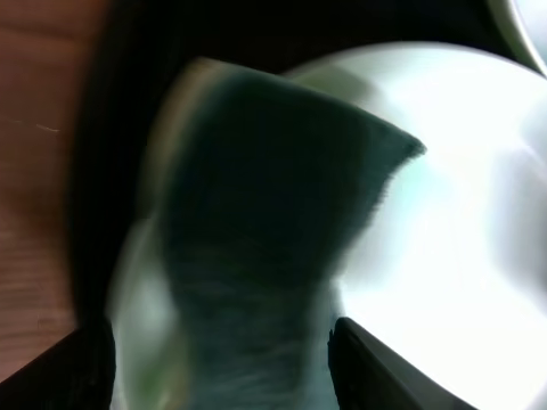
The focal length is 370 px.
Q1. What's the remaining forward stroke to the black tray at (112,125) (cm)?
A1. ~5.0 cm

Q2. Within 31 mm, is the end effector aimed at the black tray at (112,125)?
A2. no

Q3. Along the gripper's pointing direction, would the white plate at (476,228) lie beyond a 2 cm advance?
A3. yes

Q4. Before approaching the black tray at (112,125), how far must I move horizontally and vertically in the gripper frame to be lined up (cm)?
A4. 3.6 cm to the left, 4.2 cm up

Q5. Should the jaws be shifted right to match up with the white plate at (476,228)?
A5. yes

